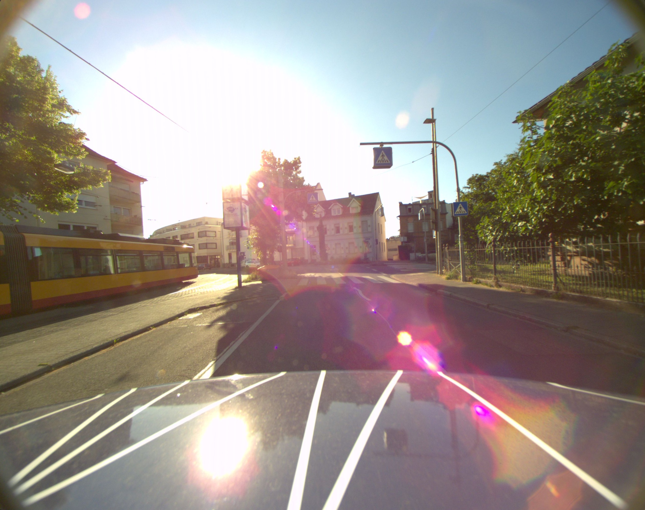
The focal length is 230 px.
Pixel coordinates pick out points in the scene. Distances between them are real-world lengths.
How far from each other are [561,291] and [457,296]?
261cm

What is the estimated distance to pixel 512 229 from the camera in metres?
7.19

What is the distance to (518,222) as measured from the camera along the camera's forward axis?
7.87 metres

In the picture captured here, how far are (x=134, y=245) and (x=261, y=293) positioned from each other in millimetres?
8638

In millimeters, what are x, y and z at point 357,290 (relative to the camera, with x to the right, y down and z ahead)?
(1551, 1514, 10375)

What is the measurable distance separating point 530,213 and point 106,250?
17.3 m

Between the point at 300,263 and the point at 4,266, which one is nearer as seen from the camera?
the point at 4,266

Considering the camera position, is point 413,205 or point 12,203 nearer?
point 12,203

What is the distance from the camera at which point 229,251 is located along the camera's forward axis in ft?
173

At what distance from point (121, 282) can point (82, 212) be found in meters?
18.6

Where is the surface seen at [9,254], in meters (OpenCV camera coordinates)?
(-10.46, -0.10, 7.54)

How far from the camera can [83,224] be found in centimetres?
2291

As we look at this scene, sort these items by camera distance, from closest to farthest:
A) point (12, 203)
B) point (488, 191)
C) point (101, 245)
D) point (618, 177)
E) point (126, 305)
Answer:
point (618, 177)
point (126, 305)
point (101, 245)
point (12, 203)
point (488, 191)

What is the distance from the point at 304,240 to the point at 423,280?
33671 millimetres

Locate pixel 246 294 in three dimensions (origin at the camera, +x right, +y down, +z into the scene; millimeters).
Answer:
(-3455, 1651, 10151)

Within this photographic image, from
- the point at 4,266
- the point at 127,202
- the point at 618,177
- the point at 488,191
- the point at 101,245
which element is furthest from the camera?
the point at 127,202

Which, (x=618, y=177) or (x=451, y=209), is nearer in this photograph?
(x=618, y=177)

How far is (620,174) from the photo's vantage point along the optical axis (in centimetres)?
454

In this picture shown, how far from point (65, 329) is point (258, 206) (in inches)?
560

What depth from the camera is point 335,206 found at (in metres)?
42.1

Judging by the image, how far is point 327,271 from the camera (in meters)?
21.6

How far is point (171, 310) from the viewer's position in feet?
24.7

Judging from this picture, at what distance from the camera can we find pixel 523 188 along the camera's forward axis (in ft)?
24.4
